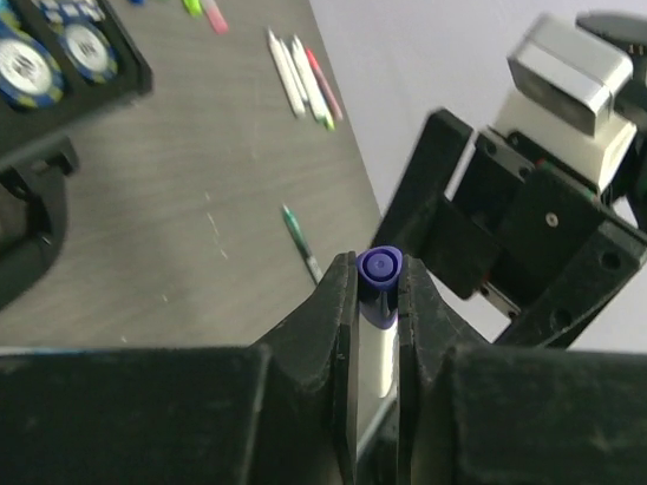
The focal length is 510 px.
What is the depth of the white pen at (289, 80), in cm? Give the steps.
True size ≈ 10.9 cm
Edges: (270, 30), (303, 116)
Apparent size = √((303 − 270)² + (116 − 30)²) = 92 px
Depth = focal length × true size ÷ apparent size = 510 × 10.9 ÷ 92 = 60.4 cm
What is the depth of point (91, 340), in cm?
30.2
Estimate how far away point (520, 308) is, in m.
0.271
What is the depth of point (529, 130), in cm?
23.8
